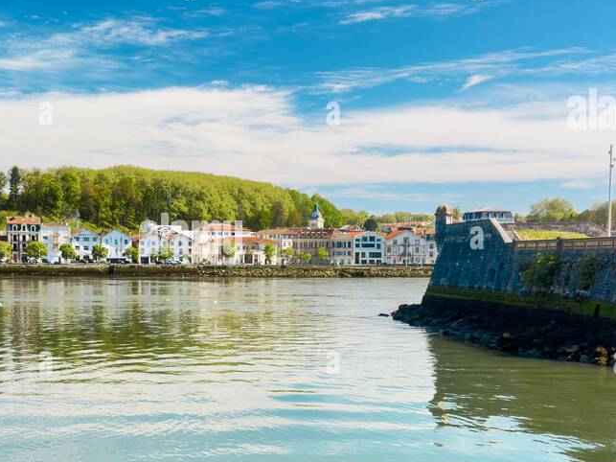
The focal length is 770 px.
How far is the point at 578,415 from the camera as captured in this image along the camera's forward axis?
20.7 meters

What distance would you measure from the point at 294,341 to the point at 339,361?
23.1 ft

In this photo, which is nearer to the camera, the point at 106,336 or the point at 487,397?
the point at 487,397

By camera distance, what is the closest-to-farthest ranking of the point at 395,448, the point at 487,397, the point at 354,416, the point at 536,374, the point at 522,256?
the point at 395,448, the point at 354,416, the point at 487,397, the point at 536,374, the point at 522,256

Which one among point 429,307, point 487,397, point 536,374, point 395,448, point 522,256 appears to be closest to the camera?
point 395,448

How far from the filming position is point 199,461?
14200 millimetres

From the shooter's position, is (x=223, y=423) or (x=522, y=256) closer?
(x=223, y=423)

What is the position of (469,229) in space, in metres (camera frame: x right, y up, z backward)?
(10.45, 0.00, -52.92)

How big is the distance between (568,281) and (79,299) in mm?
40767

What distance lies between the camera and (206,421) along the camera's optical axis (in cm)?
1772

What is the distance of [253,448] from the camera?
15.4m

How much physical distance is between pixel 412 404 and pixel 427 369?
7215 mm

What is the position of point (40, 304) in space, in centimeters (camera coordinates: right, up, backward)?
(-2068, -564, -5727)

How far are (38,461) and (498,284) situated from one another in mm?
36505

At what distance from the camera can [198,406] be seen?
19.4 m

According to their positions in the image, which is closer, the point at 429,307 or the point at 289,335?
the point at 289,335

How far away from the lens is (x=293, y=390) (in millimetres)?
22227

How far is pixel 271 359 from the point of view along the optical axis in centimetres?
2897

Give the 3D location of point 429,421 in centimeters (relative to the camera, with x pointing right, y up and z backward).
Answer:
(291, -462, -1900)

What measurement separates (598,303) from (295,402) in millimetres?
20185

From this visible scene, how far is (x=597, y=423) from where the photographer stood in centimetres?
1975

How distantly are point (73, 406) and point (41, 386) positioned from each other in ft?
10.9

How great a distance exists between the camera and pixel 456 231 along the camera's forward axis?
5601 centimetres
